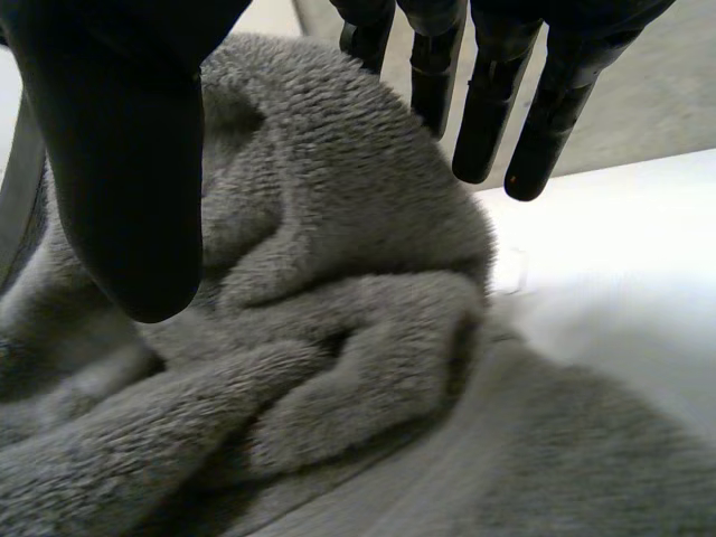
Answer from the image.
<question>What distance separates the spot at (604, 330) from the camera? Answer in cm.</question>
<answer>31.0 cm.</answer>
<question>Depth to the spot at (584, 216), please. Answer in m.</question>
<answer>0.451 m.</answer>
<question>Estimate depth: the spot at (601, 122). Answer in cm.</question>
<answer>50.8 cm.</answer>
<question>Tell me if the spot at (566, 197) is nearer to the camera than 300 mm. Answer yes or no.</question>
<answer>No.</answer>
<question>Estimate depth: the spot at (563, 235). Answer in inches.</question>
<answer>17.2 in.</answer>
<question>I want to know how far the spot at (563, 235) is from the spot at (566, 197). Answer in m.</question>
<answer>0.089 m.</answer>
